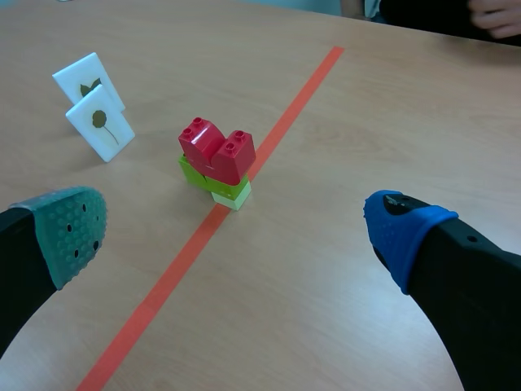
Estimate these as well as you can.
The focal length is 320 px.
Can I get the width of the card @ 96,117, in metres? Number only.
0.057
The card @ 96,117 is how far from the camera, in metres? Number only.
0.388
